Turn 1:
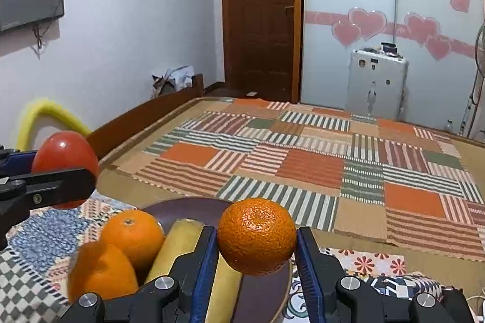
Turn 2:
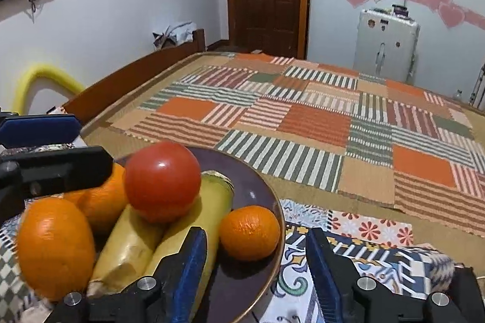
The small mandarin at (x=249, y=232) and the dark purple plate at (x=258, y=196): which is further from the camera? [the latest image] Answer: The dark purple plate.
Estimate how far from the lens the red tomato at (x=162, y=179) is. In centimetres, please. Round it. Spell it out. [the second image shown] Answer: Fourteen centimetres.
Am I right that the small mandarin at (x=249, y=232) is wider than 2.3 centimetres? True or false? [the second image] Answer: True.
